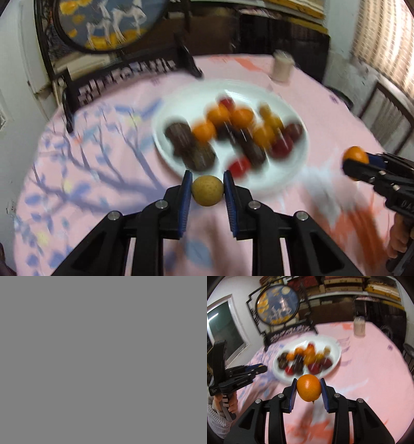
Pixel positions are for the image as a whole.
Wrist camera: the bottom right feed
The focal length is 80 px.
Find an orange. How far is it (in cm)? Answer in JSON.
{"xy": [308, 387], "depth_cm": 9.8}
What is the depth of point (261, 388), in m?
0.248
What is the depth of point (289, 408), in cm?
6.3
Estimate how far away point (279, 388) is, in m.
0.234
